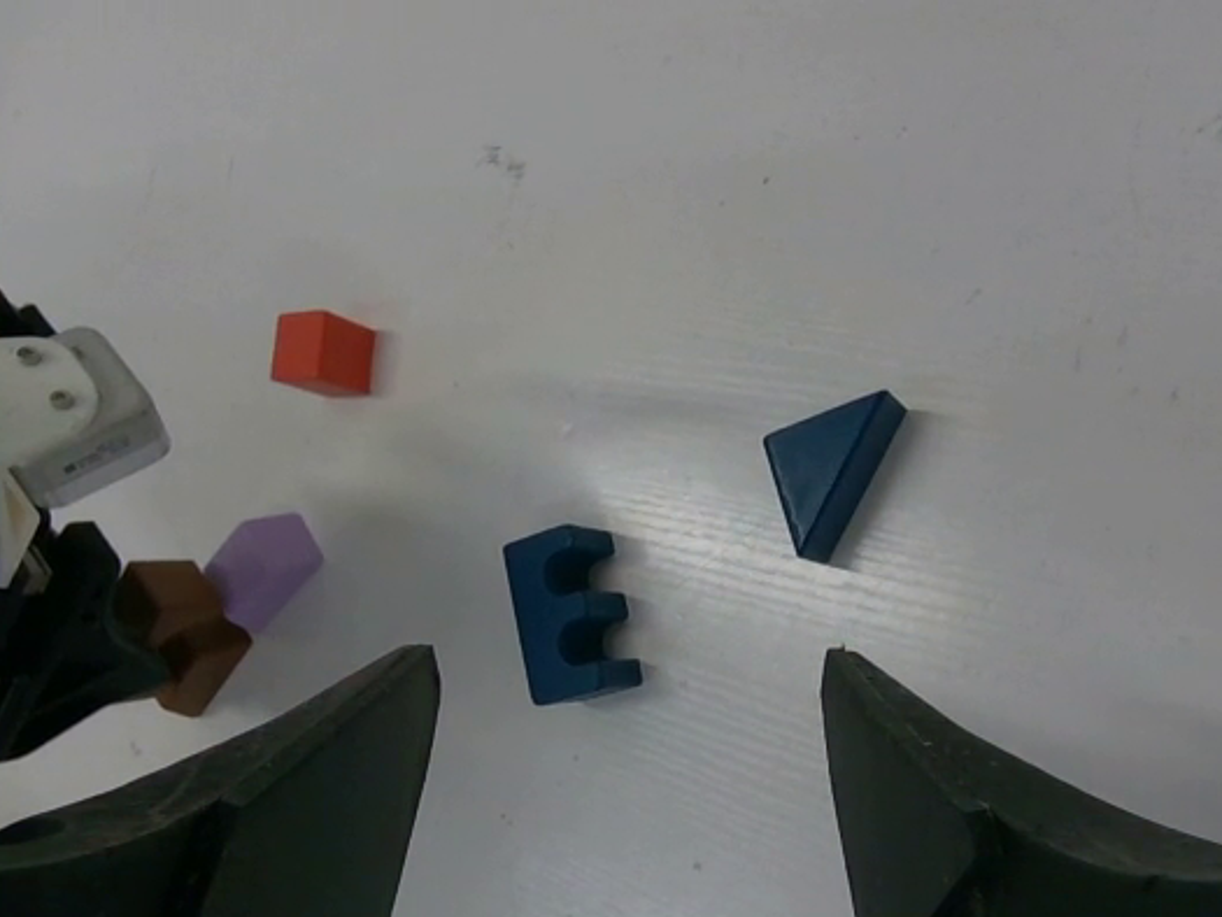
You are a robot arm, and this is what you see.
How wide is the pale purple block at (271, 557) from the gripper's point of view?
About 51 millimeters, judging by the image.

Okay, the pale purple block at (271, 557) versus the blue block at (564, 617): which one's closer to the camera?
The blue block, it seems.

